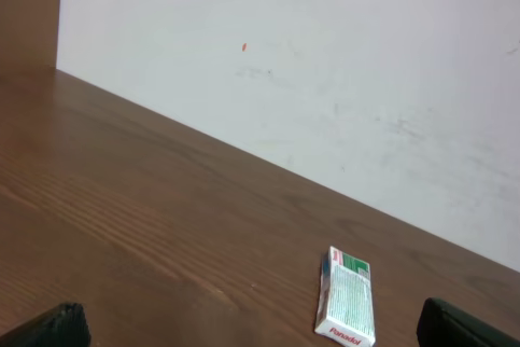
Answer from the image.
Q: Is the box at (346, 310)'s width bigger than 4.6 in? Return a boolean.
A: False
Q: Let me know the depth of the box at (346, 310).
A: ~12.8 in.
